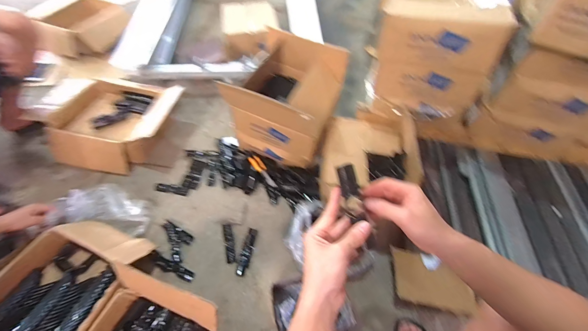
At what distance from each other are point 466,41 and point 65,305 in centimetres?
126.2

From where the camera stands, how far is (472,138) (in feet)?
3.410

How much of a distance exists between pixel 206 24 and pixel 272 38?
1.003m

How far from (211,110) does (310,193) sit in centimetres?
61.8

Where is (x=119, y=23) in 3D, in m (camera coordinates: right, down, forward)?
(-0.995, -0.808, 1.540)

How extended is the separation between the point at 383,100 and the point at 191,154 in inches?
30.33

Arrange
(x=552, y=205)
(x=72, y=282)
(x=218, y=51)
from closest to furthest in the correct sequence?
(x=72, y=282), (x=552, y=205), (x=218, y=51)

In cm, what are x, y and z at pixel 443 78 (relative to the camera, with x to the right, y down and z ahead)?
(45.0, -26.1, 81.4)

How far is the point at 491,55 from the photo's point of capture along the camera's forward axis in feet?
2.436

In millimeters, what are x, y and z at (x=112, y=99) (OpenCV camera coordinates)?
(-766, -278, 1136)

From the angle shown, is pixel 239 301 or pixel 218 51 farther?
pixel 218 51

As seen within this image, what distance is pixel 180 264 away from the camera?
84.7 centimetres

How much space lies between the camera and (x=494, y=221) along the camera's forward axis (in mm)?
910

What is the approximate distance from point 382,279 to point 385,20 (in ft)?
2.493

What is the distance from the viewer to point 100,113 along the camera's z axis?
1095 millimetres

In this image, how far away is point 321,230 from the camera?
397 mm

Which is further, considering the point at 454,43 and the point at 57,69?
the point at 57,69

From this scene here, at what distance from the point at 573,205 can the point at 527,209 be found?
0.573 feet

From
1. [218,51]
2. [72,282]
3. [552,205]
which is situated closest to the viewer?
[72,282]

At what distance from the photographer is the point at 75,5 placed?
1591 millimetres

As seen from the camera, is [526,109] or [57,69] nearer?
[526,109]

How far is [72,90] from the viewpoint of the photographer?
111.7 cm

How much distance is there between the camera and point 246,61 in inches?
47.48
